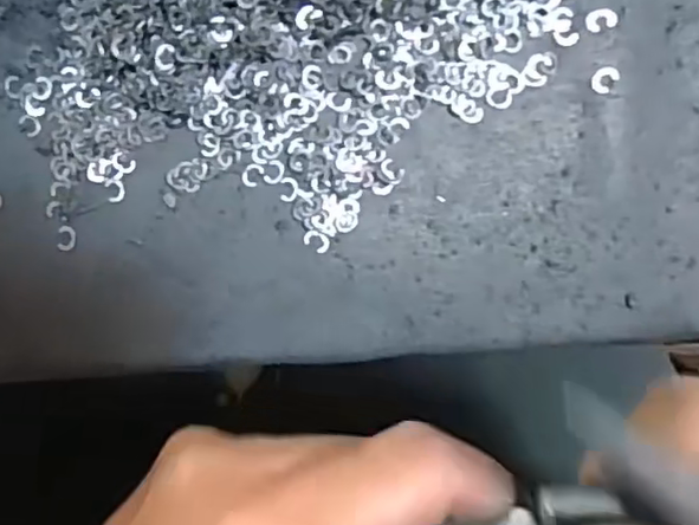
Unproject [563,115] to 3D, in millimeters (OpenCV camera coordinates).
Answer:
(65, -48, 234)

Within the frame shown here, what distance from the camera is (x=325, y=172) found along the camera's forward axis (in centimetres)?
22.5

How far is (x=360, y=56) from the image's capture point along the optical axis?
0.224 meters

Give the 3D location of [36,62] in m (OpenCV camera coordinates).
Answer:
(-0.103, -0.066, 0.210)

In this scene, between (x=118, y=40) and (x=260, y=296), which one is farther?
(x=260, y=296)

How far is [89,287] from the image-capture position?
22.2 cm

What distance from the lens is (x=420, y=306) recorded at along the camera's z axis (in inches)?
9.18

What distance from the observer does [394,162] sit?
228 millimetres

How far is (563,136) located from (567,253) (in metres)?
0.037

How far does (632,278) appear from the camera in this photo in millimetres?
240

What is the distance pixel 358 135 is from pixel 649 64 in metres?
0.092

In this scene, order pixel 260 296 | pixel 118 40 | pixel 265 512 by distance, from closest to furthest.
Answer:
pixel 265 512, pixel 118 40, pixel 260 296

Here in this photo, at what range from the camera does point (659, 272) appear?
0.791ft

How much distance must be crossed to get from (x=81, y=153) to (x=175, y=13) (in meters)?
0.055

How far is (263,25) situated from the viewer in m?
0.213

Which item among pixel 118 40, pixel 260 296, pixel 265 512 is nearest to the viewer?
pixel 265 512

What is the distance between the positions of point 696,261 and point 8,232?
21.7cm

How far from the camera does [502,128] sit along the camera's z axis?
23.3cm

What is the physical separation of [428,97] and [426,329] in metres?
0.073

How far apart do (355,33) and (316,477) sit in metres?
0.136

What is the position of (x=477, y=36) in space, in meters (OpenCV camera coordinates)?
(0.039, -0.073, 0.227)
